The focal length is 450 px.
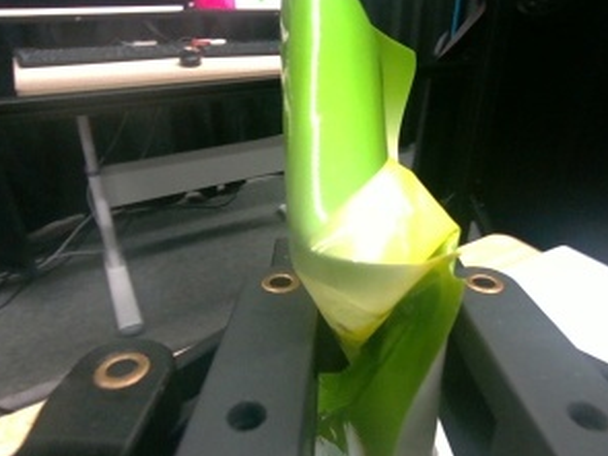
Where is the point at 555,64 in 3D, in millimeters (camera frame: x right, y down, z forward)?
(636, -412, 1090)

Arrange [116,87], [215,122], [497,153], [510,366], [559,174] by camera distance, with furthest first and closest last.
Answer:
1. [215,122]
2. [497,153]
3. [559,174]
4. [116,87]
5. [510,366]

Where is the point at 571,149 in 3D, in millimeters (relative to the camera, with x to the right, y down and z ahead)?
(682, -199, 1097)

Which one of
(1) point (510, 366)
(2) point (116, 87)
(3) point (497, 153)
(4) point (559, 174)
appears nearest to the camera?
(1) point (510, 366)

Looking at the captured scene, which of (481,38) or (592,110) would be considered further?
(481,38)

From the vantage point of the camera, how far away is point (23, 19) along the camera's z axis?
4.079 ft

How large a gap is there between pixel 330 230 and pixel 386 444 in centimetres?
4.1

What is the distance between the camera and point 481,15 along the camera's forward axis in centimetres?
115.6

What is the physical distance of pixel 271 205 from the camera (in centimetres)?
216.5

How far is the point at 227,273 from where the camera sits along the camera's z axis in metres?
1.662

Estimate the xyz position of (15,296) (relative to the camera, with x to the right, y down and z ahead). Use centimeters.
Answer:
(-96.9, 22.9, 155.1)

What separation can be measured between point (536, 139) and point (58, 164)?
1741 millimetres

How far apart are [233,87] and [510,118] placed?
0.783 meters

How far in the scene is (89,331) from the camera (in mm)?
1406

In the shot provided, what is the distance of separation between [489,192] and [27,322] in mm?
1499

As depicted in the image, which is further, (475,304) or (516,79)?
(516,79)

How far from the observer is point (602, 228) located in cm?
105.8

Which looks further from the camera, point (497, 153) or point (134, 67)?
point (497, 153)

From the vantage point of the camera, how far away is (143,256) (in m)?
1.756

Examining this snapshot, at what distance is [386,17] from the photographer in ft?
7.017

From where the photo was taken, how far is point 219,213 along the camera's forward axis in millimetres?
2074

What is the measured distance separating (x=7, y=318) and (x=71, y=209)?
1.966 feet

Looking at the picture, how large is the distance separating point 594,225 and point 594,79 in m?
0.353
